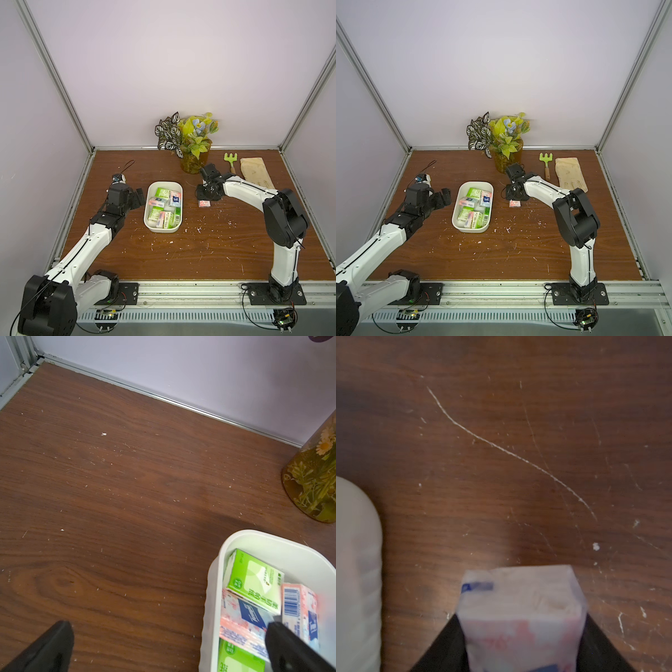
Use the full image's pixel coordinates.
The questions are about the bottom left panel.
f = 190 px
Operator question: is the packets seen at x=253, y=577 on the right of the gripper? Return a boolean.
True
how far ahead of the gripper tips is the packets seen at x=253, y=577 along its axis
In the gripper's forward direction, the gap from the tips to the packets seen at x=253, y=577 measures 12.2 centimetres.
